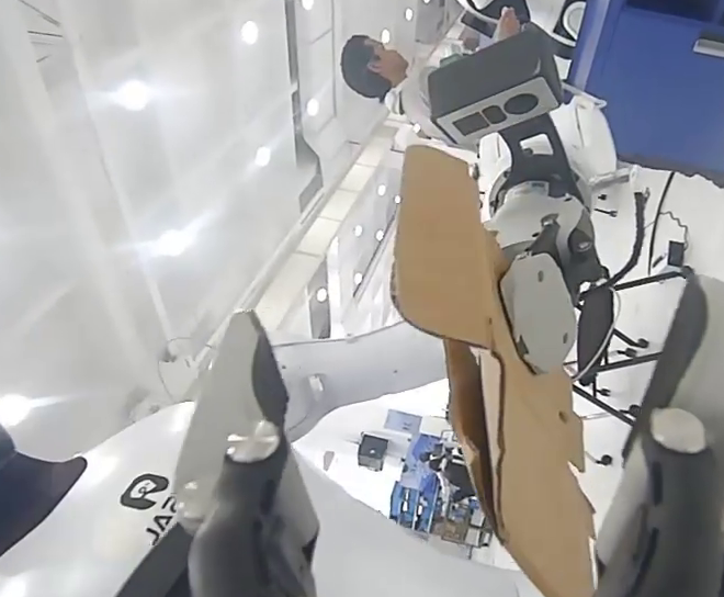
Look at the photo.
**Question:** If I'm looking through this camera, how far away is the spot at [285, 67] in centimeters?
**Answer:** 583

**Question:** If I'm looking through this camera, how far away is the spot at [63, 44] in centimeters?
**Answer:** 386

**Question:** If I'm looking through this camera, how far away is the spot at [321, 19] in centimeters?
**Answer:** 612

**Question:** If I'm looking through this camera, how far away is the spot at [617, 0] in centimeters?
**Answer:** 109

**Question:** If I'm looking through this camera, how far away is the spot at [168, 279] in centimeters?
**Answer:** 516

